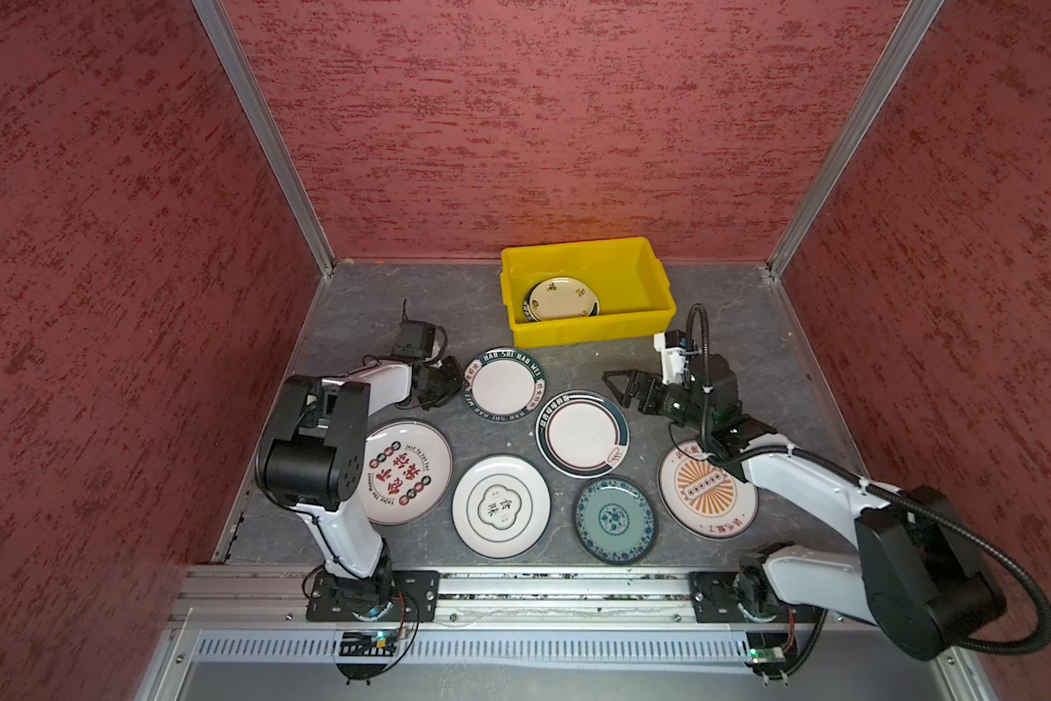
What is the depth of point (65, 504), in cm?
56.8
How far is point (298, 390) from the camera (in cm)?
52.1
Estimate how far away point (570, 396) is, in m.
0.98
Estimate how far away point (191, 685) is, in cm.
69.3
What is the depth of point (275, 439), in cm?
50.2
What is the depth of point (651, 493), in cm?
86.0
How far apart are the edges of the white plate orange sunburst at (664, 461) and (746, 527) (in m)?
0.17
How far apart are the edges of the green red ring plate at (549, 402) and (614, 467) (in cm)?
17.8
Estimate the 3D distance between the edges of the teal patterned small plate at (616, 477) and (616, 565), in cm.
14.3
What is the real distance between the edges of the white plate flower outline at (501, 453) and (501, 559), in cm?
17.7
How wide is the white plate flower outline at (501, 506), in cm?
17.8
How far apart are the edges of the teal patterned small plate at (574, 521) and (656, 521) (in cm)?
14.5
